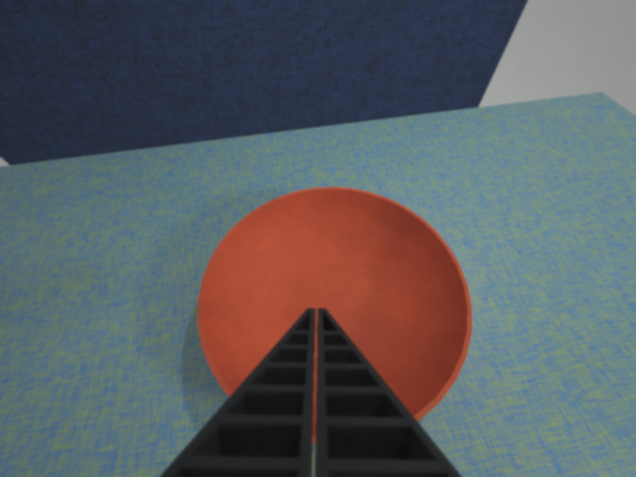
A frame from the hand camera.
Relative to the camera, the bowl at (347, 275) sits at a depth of 26.0 cm.
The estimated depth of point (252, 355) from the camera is 20.9 cm.
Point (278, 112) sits 63.5 cm from the camera.
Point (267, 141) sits 38.1 cm from the camera.
